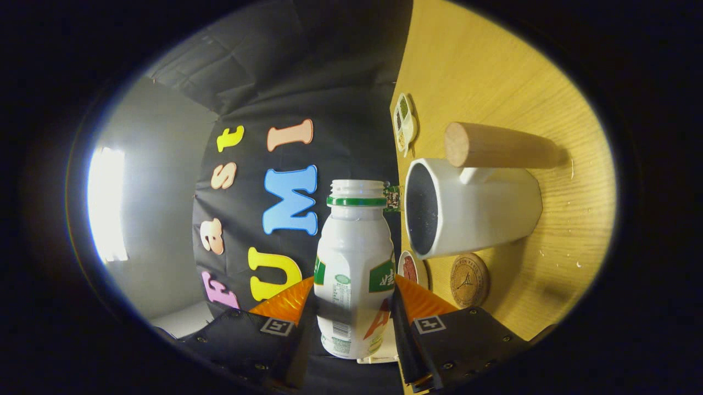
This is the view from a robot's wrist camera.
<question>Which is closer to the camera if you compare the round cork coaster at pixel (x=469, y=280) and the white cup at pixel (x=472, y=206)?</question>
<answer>white cup</answer>
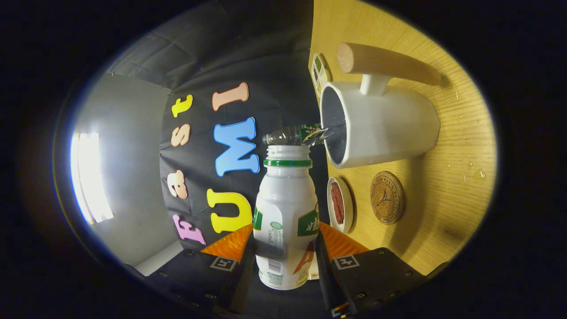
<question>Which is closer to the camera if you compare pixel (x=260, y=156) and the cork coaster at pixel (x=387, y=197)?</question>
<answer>cork coaster at pixel (x=387, y=197)</answer>
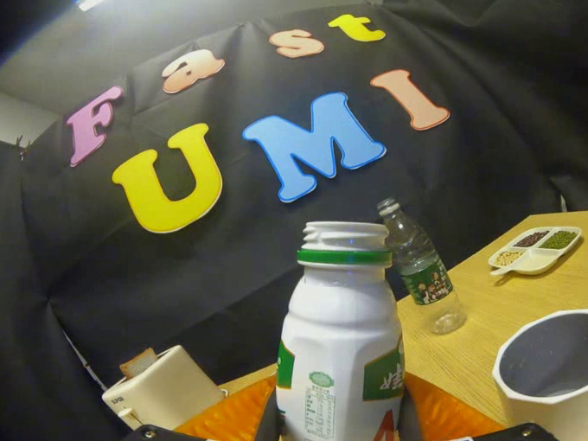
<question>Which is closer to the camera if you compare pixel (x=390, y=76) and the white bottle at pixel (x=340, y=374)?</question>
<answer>white bottle at pixel (x=340, y=374)</answer>
